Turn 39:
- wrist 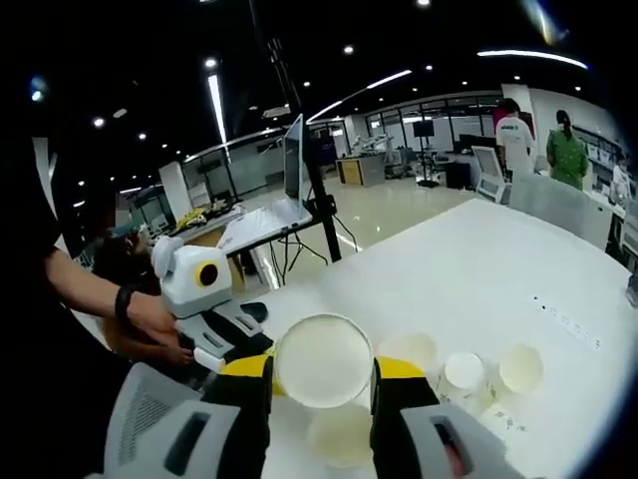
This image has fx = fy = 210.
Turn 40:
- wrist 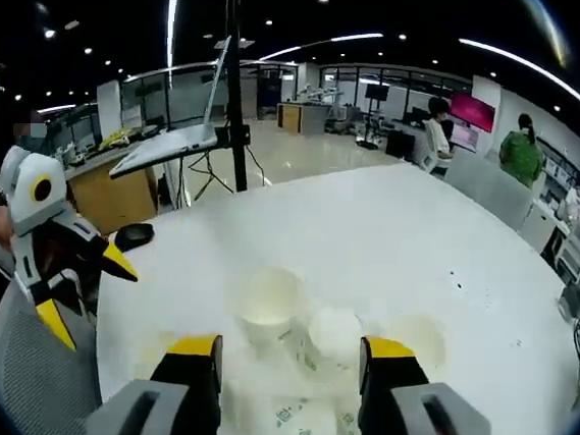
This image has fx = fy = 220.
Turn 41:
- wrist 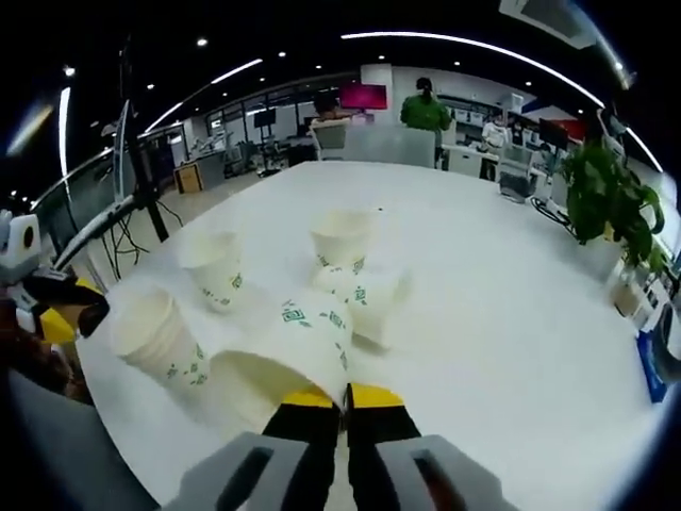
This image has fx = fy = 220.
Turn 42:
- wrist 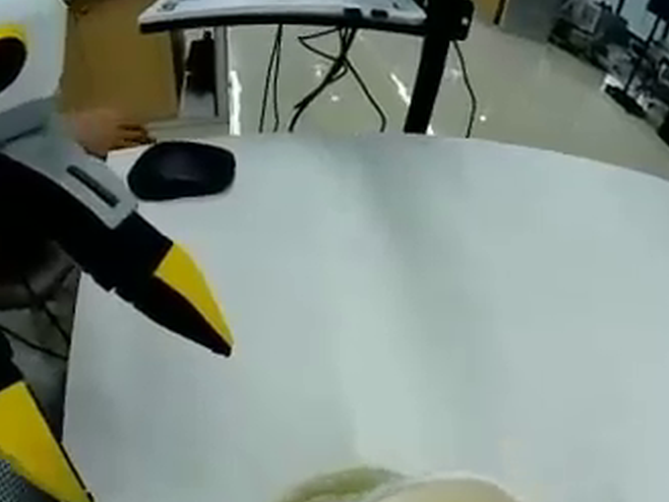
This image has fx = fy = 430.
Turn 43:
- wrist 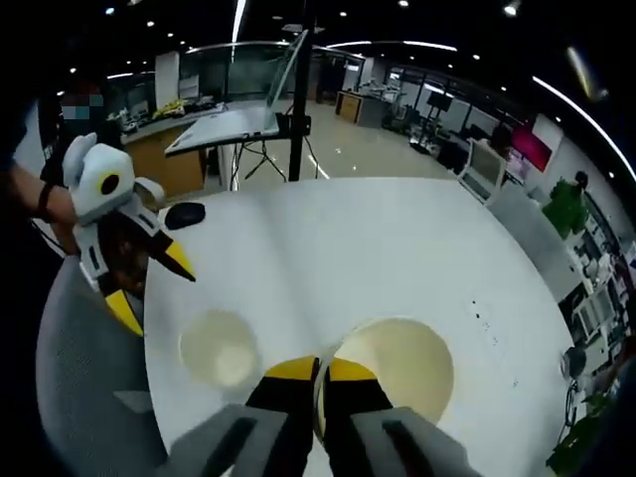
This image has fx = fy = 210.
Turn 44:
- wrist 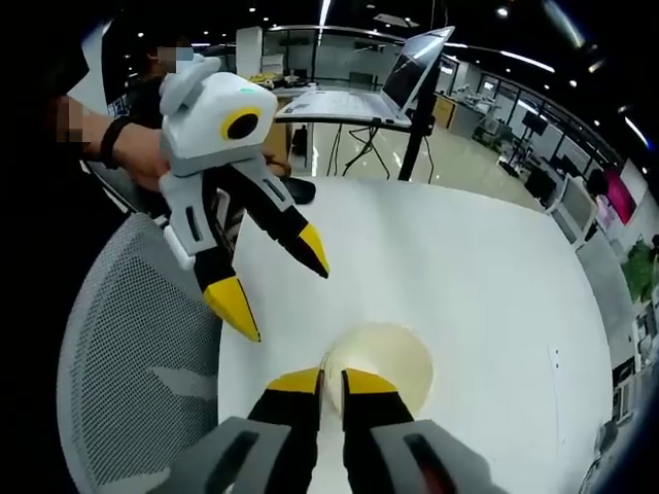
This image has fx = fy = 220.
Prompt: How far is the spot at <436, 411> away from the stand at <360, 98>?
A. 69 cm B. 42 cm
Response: A

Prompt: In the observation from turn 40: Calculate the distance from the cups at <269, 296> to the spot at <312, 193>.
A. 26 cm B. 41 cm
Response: B

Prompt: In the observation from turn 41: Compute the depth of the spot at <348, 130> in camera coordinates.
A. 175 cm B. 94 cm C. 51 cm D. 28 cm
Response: B

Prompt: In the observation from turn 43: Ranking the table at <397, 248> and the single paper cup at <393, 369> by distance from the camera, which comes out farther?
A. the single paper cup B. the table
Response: B

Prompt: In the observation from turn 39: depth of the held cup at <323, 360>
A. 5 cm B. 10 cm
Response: B

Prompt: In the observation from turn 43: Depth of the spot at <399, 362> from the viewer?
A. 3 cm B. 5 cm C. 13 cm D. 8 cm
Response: C

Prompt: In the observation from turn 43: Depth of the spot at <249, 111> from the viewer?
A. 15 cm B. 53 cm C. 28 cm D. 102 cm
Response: B

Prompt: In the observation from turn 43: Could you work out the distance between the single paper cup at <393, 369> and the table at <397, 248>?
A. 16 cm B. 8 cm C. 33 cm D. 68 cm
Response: C

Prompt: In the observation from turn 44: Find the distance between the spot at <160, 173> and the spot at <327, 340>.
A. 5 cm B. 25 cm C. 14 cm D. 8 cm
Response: B

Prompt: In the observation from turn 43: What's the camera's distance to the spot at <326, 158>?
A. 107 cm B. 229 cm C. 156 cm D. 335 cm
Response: B

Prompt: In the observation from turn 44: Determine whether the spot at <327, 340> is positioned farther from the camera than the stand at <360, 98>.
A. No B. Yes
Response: A

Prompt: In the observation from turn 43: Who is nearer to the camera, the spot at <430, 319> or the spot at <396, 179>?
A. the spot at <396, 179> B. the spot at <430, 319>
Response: B

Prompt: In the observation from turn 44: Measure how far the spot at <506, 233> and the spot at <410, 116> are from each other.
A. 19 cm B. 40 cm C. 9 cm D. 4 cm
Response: B

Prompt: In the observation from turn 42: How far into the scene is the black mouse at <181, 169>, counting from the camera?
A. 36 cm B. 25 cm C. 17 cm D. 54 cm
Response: A

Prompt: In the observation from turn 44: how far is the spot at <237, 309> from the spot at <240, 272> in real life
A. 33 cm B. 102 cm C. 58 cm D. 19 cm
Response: D

